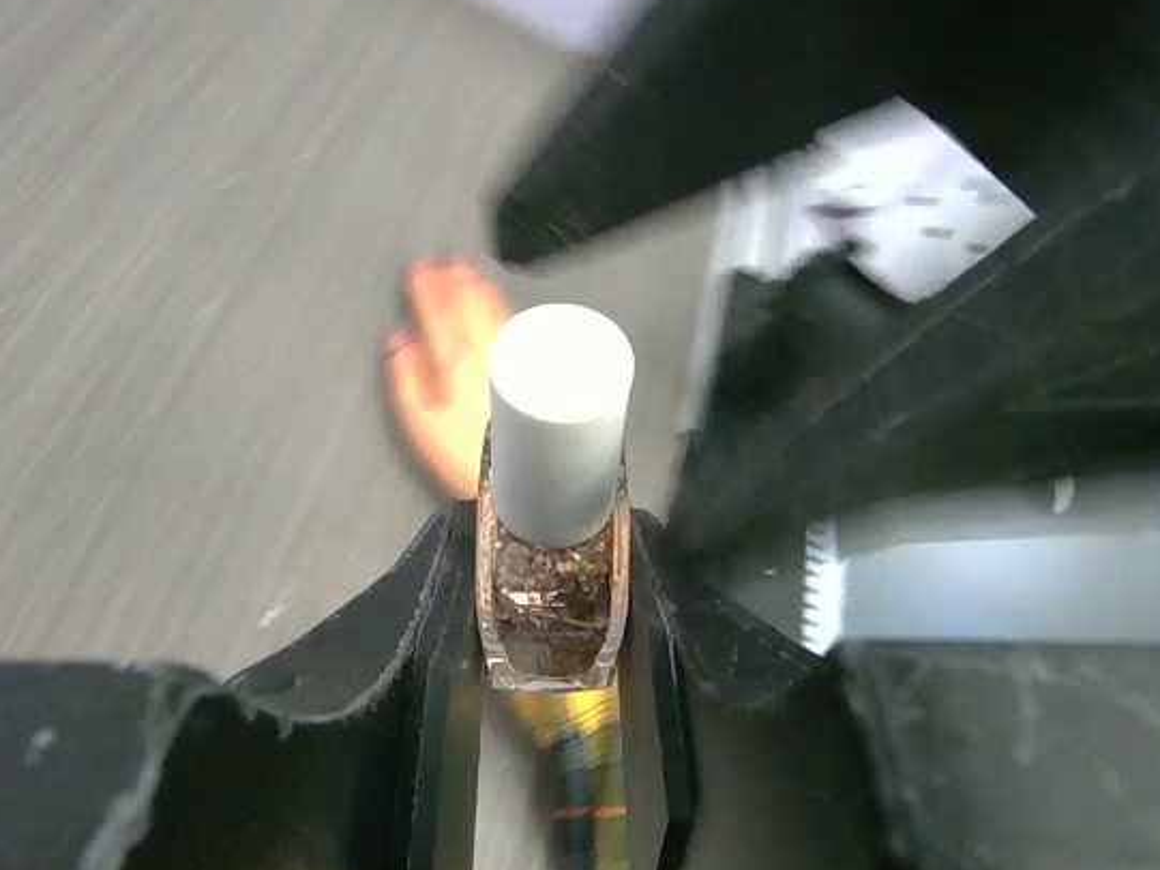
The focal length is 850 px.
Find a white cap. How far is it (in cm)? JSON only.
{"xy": [558, 356], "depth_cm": 8.8}
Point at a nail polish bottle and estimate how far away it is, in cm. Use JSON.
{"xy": [554, 528], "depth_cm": 10.5}
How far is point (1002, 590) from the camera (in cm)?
59.7
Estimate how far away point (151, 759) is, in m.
0.037
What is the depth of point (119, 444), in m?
0.409
